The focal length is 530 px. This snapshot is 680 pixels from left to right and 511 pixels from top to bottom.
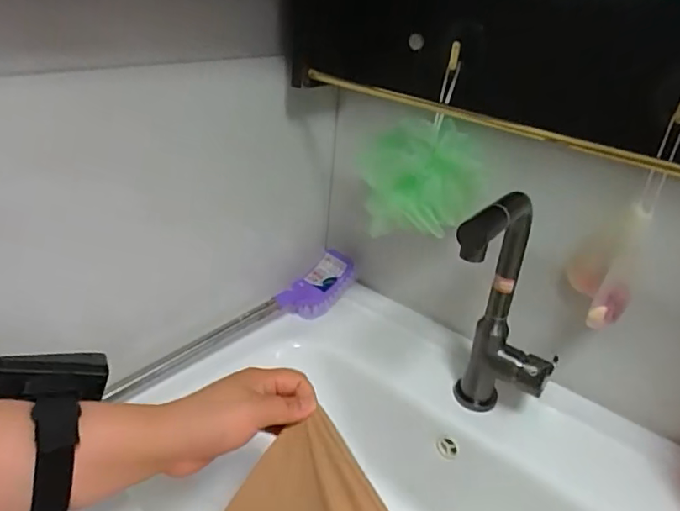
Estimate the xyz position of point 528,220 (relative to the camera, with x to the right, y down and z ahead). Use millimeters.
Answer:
(170, -31, 472)

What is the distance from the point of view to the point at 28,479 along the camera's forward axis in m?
0.319

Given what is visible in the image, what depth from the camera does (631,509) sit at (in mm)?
534

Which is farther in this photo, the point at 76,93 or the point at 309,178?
the point at 309,178

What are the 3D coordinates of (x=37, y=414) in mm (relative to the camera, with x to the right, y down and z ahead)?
(-191, 100, 337)

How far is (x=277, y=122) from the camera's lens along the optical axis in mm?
654

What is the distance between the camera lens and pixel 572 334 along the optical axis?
0.591 meters

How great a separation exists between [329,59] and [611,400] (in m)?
0.510

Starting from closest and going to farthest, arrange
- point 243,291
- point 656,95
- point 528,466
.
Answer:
point 656,95 < point 528,466 < point 243,291

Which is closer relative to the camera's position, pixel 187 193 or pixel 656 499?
pixel 656 499

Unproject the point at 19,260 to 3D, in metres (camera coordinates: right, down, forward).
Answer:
(-0.290, 0.005, 0.484)

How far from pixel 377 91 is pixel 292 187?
0.777 ft

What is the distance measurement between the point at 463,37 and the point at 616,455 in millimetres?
480

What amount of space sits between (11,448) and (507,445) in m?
0.486

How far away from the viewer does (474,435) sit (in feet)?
1.956

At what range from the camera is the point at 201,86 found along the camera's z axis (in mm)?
624

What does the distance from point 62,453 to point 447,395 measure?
1.409 feet

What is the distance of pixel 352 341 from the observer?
0.717 meters

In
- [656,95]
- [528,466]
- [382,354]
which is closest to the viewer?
[656,95]

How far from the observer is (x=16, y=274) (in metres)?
0.488

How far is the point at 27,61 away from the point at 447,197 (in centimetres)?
40.2

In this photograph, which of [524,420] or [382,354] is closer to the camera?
[524,420]

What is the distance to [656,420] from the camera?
1.871ft
